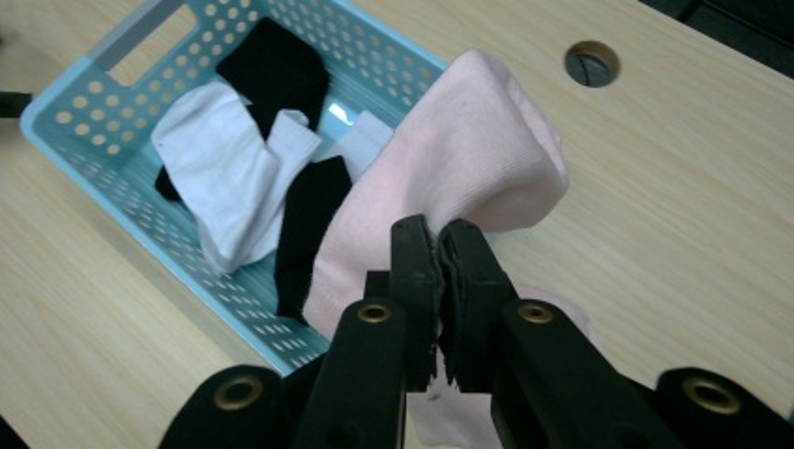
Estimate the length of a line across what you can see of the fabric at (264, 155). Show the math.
Real span ≈ 11.3 cm
Endpoints: (183, 194), (313, 133)
Span in pixels = √((313 − 183)² + (194 − 133)²) = 144 px
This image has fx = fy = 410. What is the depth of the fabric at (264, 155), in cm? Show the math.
Depth = focal length × real span ÷ span in pixels = 410 × 11.3 ÷ 144 = 32.2 cm
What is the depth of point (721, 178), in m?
0.33
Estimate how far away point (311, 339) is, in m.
0.29
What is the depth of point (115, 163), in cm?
33.5
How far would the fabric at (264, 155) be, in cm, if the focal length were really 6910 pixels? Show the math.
Depth = focal length × real span ÷ span in pixels = 6910 × 11.3 ÷ 144 = 542.2 cm
